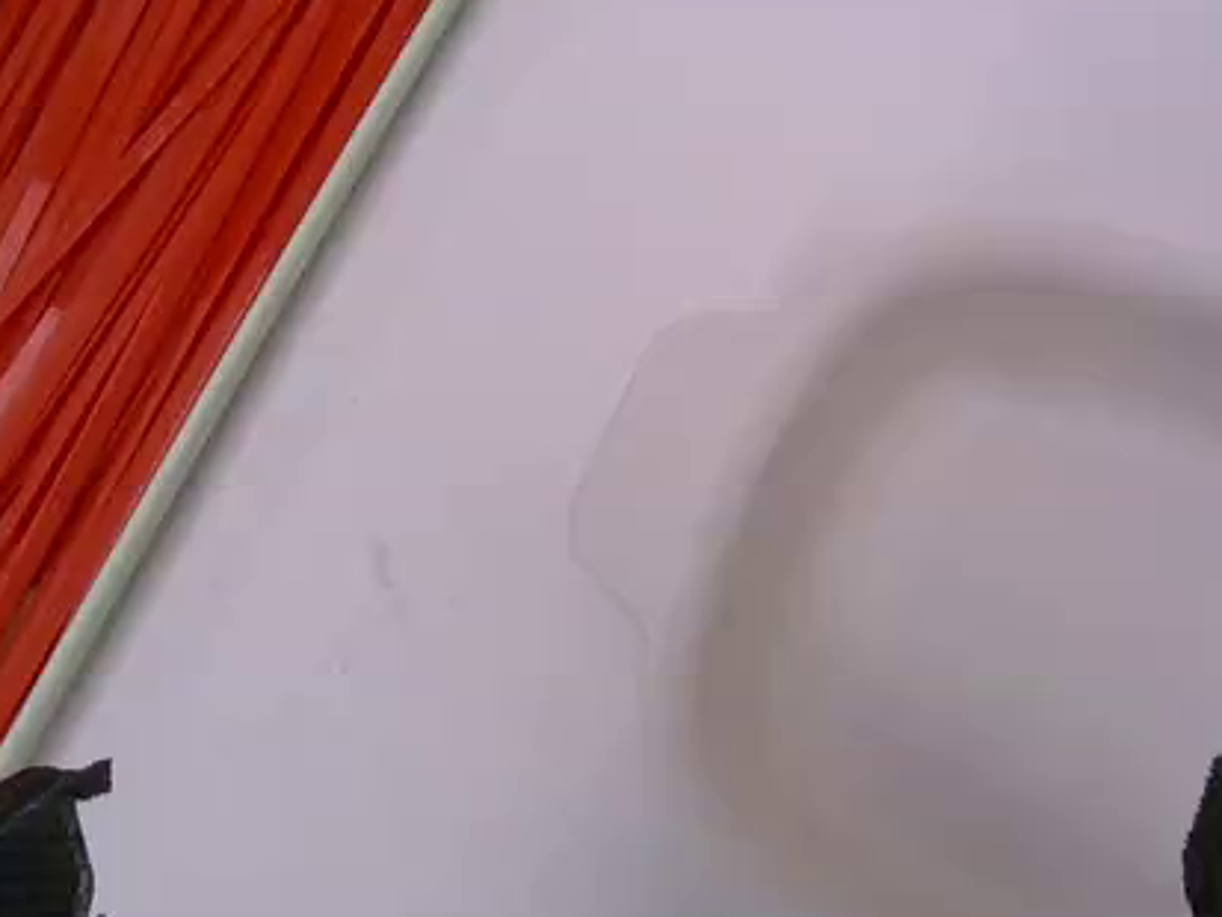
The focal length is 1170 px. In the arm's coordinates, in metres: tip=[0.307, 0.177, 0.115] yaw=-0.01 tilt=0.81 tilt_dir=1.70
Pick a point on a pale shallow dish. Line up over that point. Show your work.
Pale shallow dish: at (986, 539)
Spot straight below the gripper: (747, 827)
Gap right in the picture ≈ 0.050 m
Gap up in the picture ≈ 0.057 m
Picture right, in the arm's axes = (cos(yaw), sin(yaw)) = (cos(-0.01), sin(-0.01)) = (1.000, -0.010)
Picture up, in the arm's axes = (-sin(yaw), cos(yaw)) = (0.010, 1.000)
Move = gap right · picture right + gap up · picture up = 0.050 · (1.000, -0.010) + 0.057 · (0.010, 1.000) = (0.051, 0.057) m
Goal = tip + move = (0.307, 0.177) + (0.051, 0.057) = (0.358, 0.234) m
Distance to move = √(0.051² + 0.057²) = 0.076 m
Already lined up (within 0.02 m)? 0.076 ≥ 0.02, so no
